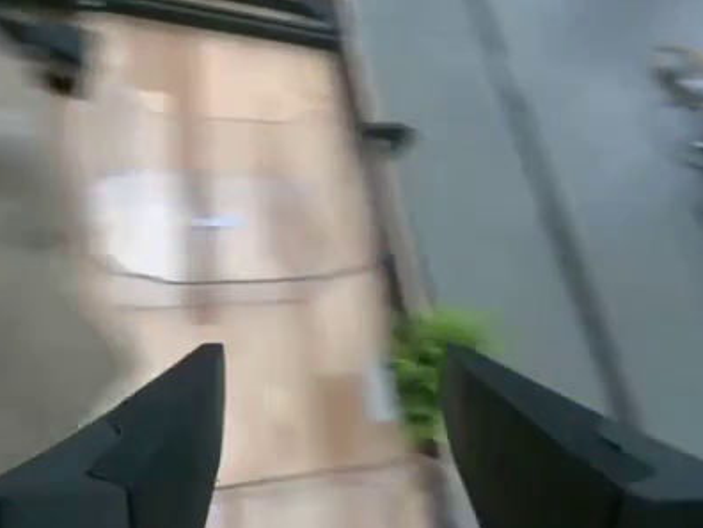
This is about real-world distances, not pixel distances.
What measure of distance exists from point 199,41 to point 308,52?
0.147m

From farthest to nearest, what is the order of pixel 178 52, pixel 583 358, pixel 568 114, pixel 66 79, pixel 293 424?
pixel 568 114 → pixel 583 358 → pixel 178 52 → pixel 293 424 → pixel 66 79

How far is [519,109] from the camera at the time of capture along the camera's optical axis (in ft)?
7.907

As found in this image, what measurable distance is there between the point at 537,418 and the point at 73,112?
0.594m

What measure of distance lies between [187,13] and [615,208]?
214.4cm

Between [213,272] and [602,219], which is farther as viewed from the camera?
[602,219]

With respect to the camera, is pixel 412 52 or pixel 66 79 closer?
pixel 66 79

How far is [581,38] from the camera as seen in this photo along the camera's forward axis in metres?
2.865

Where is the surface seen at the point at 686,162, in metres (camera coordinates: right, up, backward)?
(1.507, 0.460, -2.823)

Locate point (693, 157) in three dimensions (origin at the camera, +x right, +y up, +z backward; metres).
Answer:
(1.563, 0.492, -2.872)

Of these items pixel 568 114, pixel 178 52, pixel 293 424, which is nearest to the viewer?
pixel 293 424

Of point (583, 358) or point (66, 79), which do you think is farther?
point (583, 358)

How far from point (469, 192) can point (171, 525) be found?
2.069 m

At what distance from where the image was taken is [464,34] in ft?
8.046

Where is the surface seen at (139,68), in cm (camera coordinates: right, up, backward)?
(-23.5, 21.7, -61.5)

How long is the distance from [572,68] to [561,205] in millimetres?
815

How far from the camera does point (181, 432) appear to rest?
7.2 centimetres

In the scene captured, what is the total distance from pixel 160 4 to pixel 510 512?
2.311 feet

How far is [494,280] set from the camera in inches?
76.93

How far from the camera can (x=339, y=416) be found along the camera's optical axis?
1.855 ft

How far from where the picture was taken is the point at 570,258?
2.175 m

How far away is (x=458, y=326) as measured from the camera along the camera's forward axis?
493 mm

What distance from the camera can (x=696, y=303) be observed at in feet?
7.918
